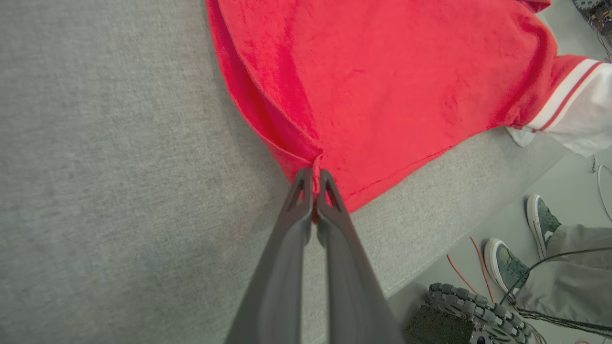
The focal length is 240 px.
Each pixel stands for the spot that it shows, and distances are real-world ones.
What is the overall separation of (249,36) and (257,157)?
7.1 centimetres

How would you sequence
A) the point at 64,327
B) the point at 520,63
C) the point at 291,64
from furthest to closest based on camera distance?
the point at 520,63
the point at 291,64
the point at 64,327

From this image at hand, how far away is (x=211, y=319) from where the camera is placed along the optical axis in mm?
114

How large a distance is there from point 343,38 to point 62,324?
0.213 m

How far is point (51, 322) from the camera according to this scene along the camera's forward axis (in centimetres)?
8.7

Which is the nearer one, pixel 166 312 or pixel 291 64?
pixel 166 312

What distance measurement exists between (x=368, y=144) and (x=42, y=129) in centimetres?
16.9

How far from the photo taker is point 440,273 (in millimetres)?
566

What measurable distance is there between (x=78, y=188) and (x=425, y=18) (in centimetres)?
26.3

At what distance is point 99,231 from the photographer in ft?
0.319

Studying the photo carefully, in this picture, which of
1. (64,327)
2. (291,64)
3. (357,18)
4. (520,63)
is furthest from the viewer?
(520,63)

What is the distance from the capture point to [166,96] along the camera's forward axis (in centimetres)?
11.6

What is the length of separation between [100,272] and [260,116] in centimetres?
10.3

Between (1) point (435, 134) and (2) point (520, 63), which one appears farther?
(2) point (520, 63)

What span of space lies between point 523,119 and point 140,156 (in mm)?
304

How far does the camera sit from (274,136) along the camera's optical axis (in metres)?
0.131

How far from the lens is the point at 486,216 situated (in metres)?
0.232

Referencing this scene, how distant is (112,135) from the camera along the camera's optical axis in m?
0.104

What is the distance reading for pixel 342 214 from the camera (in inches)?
3.23

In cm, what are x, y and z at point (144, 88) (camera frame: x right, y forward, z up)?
(-7.8, 11.2, 3.8)

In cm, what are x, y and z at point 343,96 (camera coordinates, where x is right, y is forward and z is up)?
(2.6, 15.9, 4.7)

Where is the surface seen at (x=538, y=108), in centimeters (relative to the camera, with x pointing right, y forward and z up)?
(21.3, 20.4, 5.2)

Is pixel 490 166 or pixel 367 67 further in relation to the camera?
pixel 490 166
